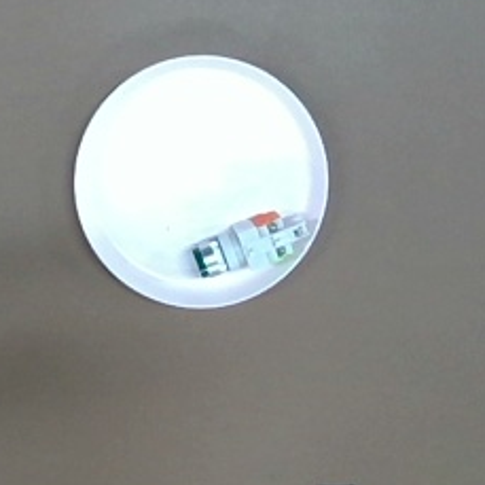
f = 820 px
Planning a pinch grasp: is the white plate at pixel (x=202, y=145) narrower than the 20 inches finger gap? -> yes
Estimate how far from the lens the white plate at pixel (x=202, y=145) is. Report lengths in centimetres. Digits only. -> 60.8
